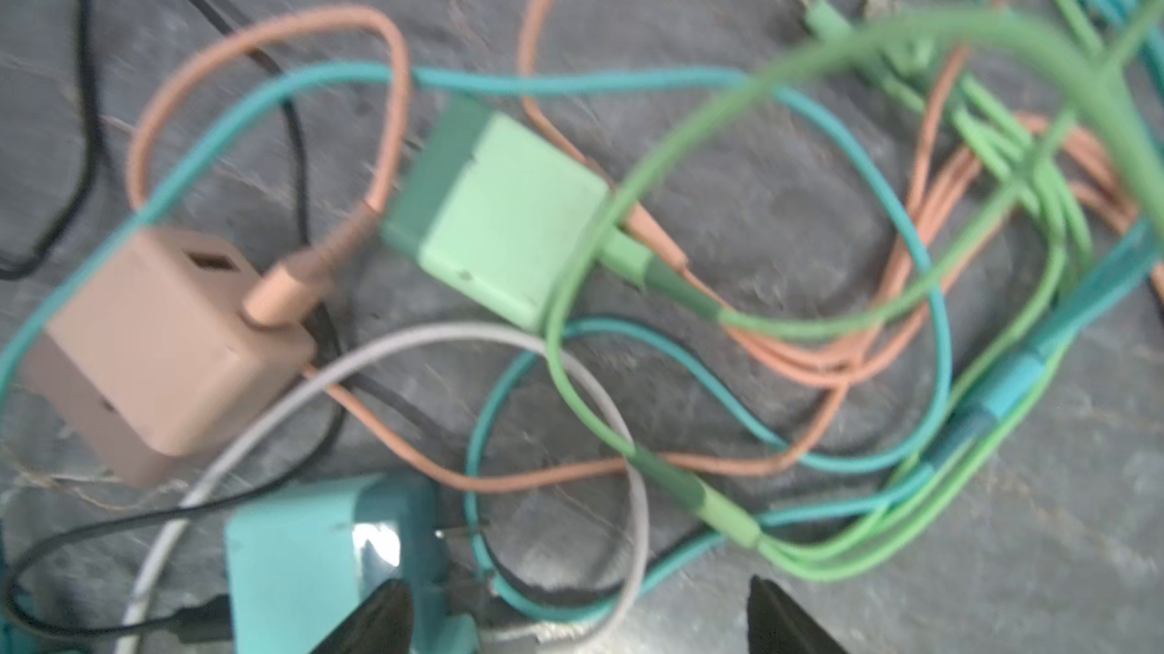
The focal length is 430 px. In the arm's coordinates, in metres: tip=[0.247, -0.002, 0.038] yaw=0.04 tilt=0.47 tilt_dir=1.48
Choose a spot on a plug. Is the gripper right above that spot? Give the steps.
Plug: pixel (152, 364)
Going straight down, the gripper lands at: (567, 530)
Offset right in the picture: about -0.096 m
Offset up in the picture: about 0.050 m
Picture right, in the arm's axes = (cos(yaw), sin(yaw)) = (cos(0.04), sin(0.04)) = (0.999, 0.040)
Picture up, in the arm's axes = (-sin(yaw), cos(yaw)) = (-0.040, 0.999)
Move = offset right * picture right + offset up * picture up = -0.096 * (0.999, 0.040) + 0.050 * (-0.040, 0.999) = (-0.098, 0.046) m
Target = tip + move = (0.247, -0.002) + (-0.098, 0.046) = (0.149, 0.044) m
Length of the move = sqrt((-0.098)^2 + 0.046^2) = 0.108 m
Lined up (within 0.02 m)? 0.108 >= 0.02, so no
